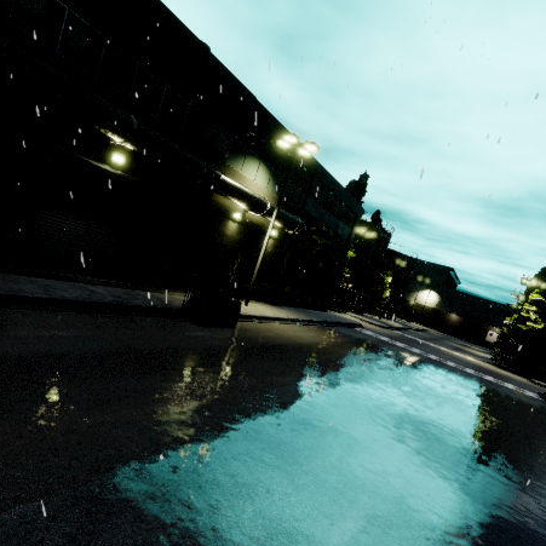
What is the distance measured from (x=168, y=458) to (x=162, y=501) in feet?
3.17

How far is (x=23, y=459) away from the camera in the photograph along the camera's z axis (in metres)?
4.34

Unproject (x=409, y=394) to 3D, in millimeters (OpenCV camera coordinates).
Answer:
(5344, 4816, 15049)

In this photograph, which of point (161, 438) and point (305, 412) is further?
point (305, 412)

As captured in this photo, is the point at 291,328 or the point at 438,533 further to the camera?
the point at 291,328

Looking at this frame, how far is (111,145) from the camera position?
50.9ft

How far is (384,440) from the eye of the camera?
356 inches

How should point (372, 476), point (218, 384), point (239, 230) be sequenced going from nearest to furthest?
point (372, 476), point (218, 384), point (239, 230)

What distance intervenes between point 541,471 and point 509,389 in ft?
62.7

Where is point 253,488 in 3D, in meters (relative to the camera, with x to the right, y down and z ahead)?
(-0.28, 3.12, 5.31)

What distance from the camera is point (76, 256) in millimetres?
15656

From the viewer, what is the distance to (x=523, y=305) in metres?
42.7

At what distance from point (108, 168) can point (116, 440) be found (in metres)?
12.8

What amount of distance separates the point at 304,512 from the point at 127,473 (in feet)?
8.12

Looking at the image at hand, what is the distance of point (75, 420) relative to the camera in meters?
5.52

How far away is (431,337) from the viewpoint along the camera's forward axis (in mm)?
62681

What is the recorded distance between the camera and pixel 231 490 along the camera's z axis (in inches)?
200

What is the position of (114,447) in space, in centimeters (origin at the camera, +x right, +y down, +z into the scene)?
(-225, 248, 518)

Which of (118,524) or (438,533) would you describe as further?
(438,533)

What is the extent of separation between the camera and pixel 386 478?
23.1 feet

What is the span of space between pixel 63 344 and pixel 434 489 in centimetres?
828

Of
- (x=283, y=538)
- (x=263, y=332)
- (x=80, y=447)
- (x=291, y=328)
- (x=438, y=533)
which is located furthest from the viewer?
(x=291, y=328)

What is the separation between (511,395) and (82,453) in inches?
1061
